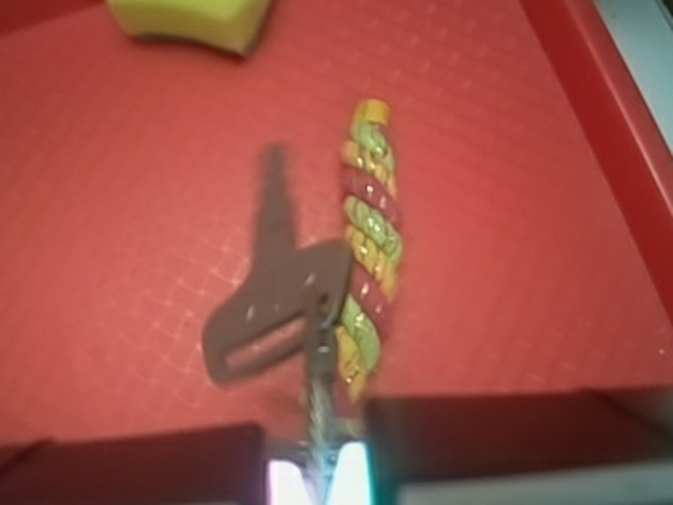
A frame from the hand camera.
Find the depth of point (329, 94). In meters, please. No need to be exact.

0.22 meters.

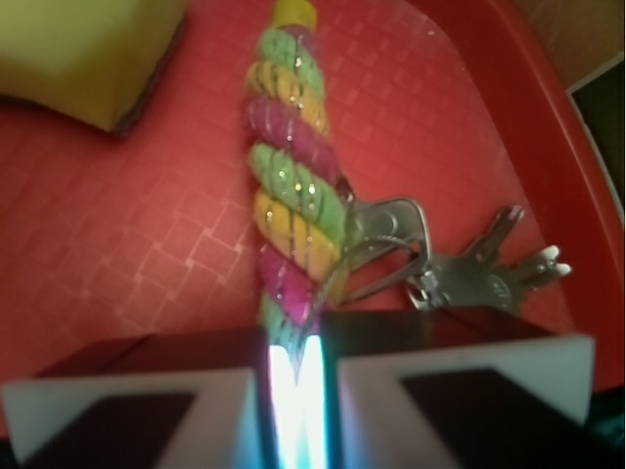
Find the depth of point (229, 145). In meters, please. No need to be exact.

0.07 meters.

